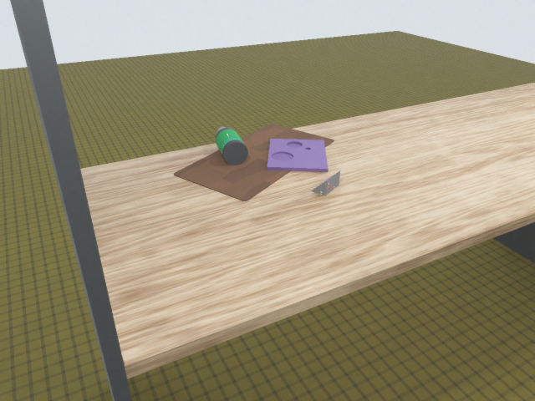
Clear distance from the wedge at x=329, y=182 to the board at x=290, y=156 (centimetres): 3.7 cm
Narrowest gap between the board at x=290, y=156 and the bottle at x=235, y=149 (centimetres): 4.8 cm
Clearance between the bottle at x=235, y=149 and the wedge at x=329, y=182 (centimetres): 18.5 cm
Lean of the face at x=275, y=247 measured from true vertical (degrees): 90°
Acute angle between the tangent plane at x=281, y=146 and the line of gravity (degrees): 90°
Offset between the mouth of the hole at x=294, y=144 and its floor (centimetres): 0.7 cm
